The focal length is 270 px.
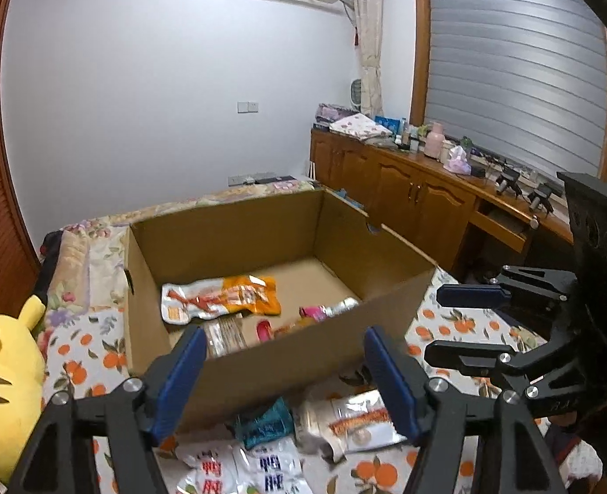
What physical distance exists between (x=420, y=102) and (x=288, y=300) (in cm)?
195.8

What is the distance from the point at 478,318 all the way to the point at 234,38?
2151 millimetres

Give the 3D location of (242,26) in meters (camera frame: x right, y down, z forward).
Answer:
(-0.413, -1.636, 1.495)

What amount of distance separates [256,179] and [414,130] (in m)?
1.338

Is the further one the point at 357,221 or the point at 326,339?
the point at 357,221

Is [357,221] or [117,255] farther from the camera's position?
[117,255]

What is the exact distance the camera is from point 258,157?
2.153m

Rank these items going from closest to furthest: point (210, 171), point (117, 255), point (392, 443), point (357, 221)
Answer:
point (392, 443) < point (357, 221) < point (117, 255) < point (210, 171)

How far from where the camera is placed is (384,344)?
0.097 m

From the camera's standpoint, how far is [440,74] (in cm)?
149.5

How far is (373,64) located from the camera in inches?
69.37

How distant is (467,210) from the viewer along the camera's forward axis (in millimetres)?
1225

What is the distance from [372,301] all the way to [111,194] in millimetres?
2076

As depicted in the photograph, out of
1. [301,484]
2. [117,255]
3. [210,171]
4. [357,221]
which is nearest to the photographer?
[301,484]

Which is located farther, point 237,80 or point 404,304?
point 237,80

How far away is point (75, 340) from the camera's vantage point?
0.262 m

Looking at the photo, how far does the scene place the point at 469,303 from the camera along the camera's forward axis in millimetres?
174

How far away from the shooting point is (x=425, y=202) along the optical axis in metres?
1.463

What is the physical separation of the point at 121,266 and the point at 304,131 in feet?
6.227

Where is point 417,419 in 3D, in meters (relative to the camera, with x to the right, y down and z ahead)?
(0.034, 0.049, 0.063)

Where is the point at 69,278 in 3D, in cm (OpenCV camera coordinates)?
(-72.4, 8.9, 61.0)

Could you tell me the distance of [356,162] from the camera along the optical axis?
1.897 metres

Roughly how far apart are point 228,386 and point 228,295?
18.3 cm
